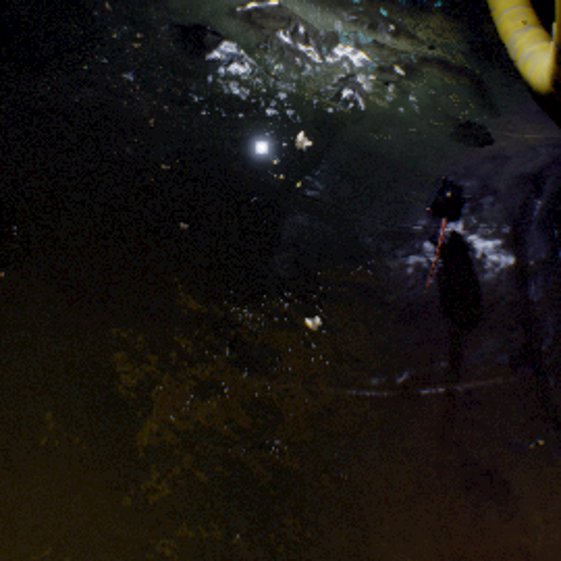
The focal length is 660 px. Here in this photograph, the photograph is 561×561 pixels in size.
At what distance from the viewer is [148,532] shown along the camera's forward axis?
101 inches

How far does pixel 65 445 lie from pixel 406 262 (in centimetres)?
192

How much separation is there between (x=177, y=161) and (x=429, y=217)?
1529 millimetres

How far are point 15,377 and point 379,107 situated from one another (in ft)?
10.7

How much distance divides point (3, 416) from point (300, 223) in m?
1.77

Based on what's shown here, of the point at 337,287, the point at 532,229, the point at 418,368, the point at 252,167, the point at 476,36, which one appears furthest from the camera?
the point at 476,36

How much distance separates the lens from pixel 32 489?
98.4 inches

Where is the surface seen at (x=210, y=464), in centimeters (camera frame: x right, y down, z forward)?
(-27, 68, 279)

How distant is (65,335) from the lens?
9.55 ft

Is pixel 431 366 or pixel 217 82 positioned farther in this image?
pixel 217 82

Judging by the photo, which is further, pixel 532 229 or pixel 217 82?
pixel 217 82

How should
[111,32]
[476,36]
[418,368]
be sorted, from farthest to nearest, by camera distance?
[476,36] → [111,32] → [418,368]

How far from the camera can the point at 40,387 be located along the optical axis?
8.96 feet

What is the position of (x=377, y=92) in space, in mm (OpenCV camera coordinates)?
(748, -1461, 4957)

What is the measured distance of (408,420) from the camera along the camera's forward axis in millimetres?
2971

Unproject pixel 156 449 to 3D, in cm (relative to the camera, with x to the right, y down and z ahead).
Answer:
(-48, 62, 275)

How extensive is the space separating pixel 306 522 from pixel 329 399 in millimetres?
516

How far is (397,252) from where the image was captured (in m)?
3.71

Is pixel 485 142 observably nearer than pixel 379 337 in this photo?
No

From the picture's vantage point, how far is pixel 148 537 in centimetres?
255

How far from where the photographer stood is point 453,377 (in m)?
3.10

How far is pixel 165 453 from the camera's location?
9.03 ft

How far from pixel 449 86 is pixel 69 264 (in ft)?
12.2
